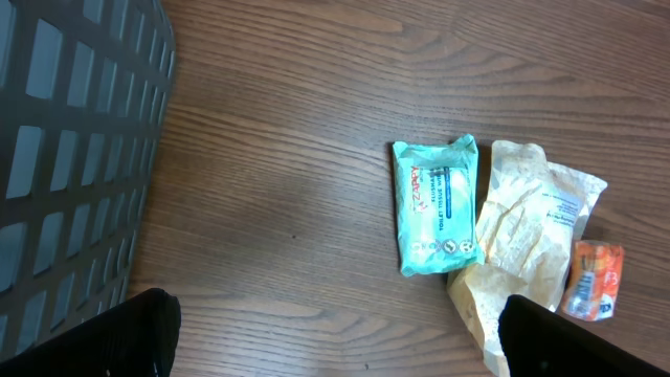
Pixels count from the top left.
The camera sees the teal packet at 436,168 at a depth of 306 mm.
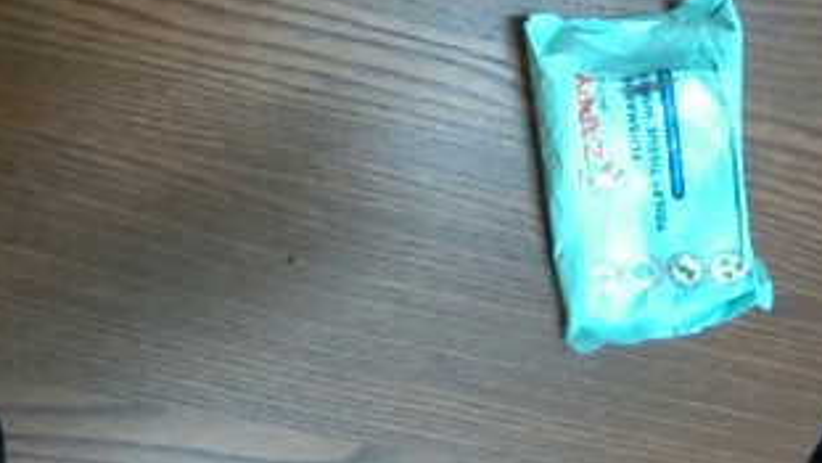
The camera sees the teal packet at 638,75 at a depth of 310 mm.
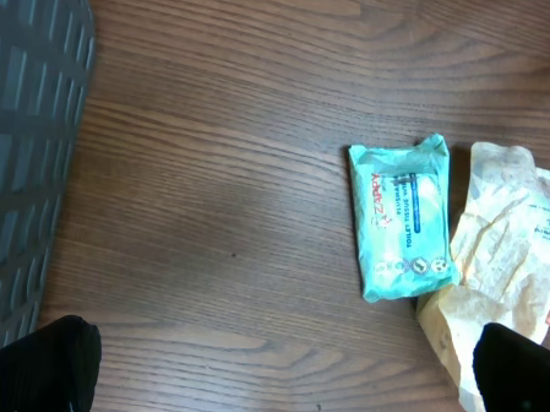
The camera sees the teal packet at 399,175 at a depth of 306 mm.
